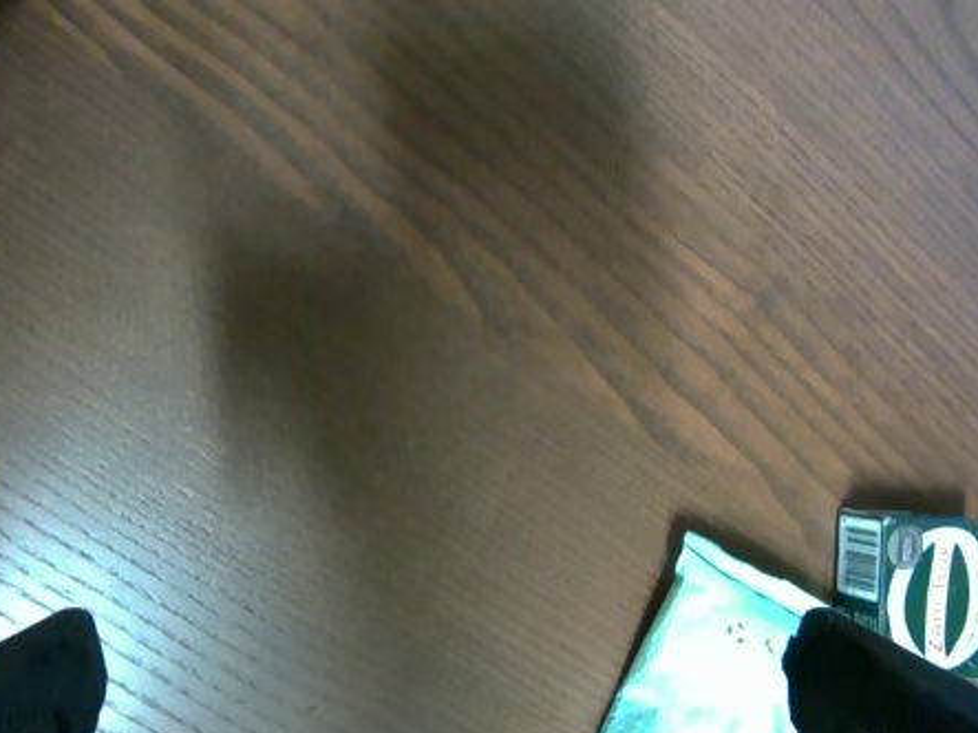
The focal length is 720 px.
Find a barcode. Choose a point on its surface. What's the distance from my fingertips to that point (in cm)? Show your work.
Where the fingertips would meet: pixel (431, 652), depth: about 9.5 cm
Barcode: pixel (857, 572), depth: about 27.9 cm
Forward = object depth - fingertip depth = 27.9 - 9.5 = 18.4 cm
Right of the fingertips: about 16.5 cm
Down from the fingertips: about 3.4 cm
Straight-line distance = sqrt(forward^2 + right^2 + down^2) = sqrt(18.4^2 + 16.5^2 + 3.4^2) = 24.9 cm
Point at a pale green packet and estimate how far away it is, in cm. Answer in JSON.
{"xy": [700, 731], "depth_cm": 24.0}
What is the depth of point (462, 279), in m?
0.24
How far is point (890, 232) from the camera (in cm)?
29.7
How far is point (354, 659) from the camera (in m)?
0.23
